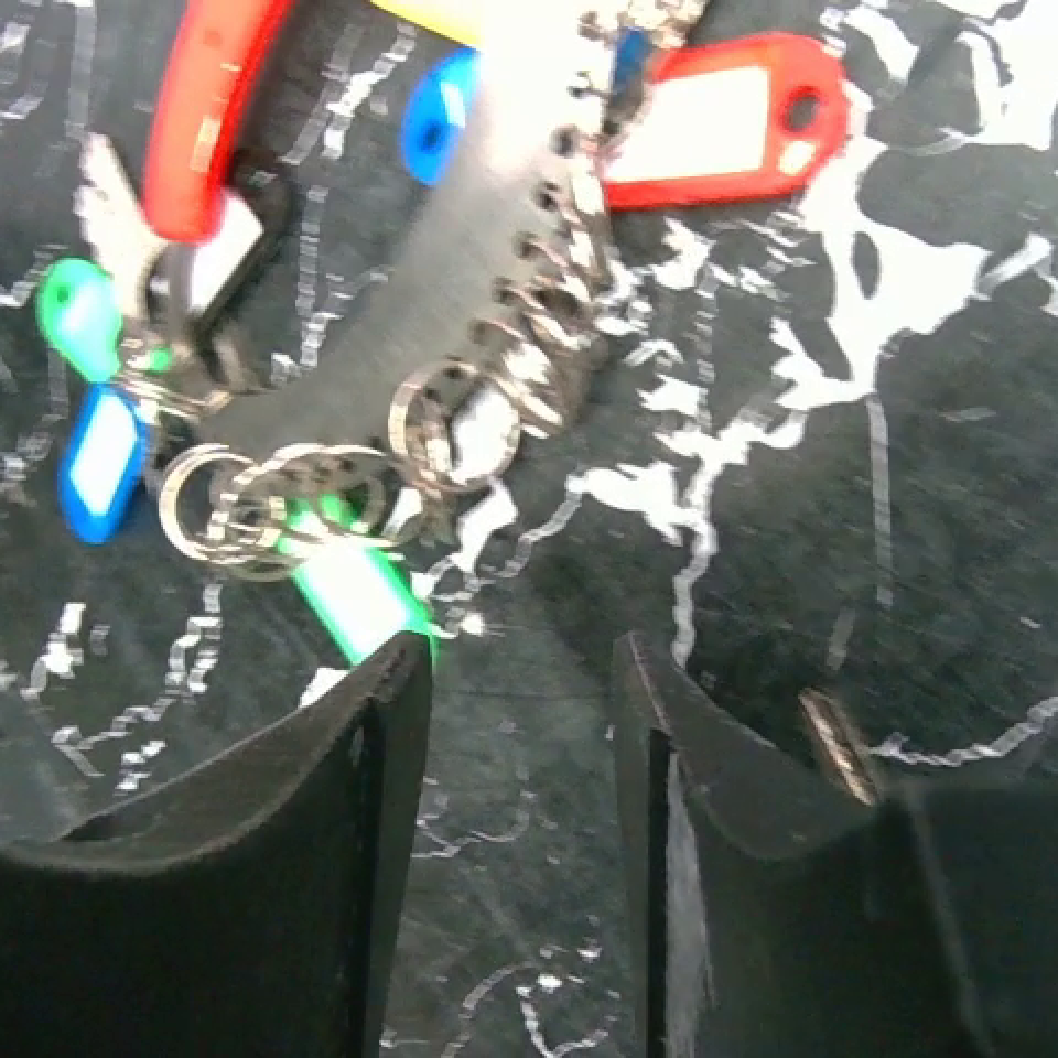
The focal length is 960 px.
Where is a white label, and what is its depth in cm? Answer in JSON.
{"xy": [697, 137], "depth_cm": 14.0}
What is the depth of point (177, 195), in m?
0.19
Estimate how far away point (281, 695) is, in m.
0.22
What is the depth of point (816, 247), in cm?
13.7
